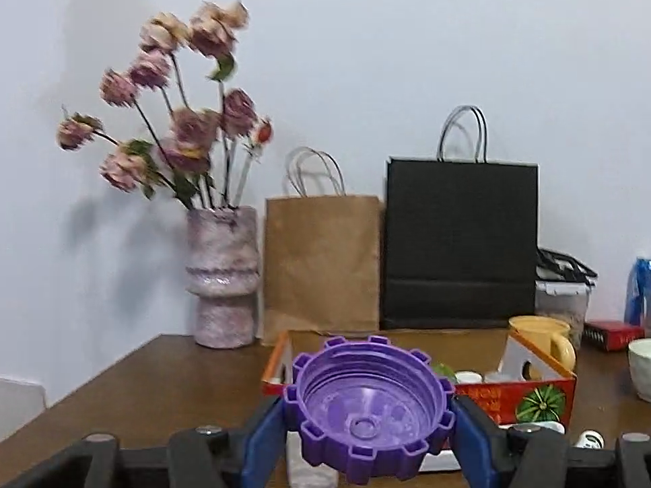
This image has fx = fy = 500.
Input: To grasp the purple notched lid at x=366, y=406, what opening width is needed, in mm?
Output: Approximately 48 mm.
Input: which is nearer, the purple notched lid at x=366, y=406 or the box at x=538, y=392
Output: The purple notched lid.
Input: How far would I have to move to get from the box at x=538, y=392 to the purple notched lid at x=366, y=406 in a straight line, in mm?
Output: Approximately 393 mm.
